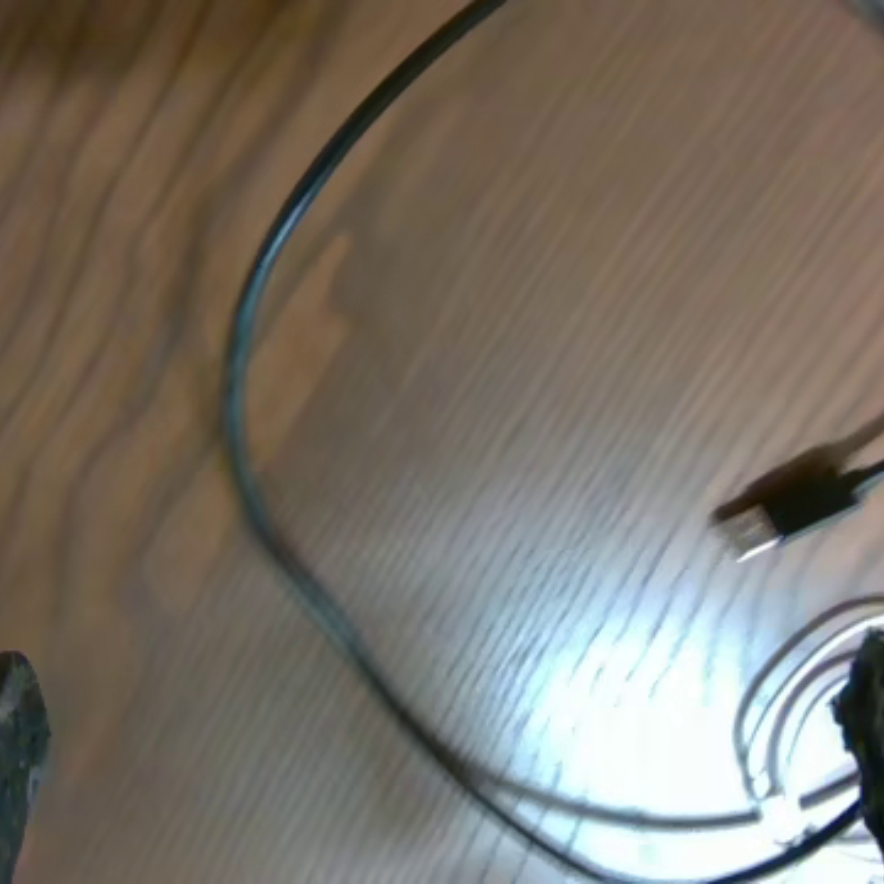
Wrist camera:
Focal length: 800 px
To center on the small plug, the arm must translate right.
Counting only the direction the gripper points, the small plug is ahead of the jaw tips by 5.7 inches.
